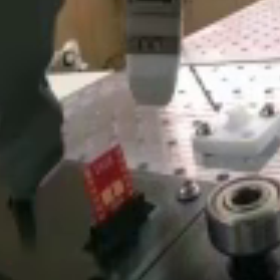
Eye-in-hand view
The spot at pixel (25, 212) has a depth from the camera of 196 mm.
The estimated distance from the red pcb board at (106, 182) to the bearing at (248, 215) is 63 mm.
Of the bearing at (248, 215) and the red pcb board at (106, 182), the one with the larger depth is the red pcb board.
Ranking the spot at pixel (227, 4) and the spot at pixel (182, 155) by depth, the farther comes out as the spot at pixel (227, 4).
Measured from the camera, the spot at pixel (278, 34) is 419 mm away.
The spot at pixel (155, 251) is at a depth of 142 mm.
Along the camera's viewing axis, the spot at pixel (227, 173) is 188 mm out.
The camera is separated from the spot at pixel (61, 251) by 159 mm.
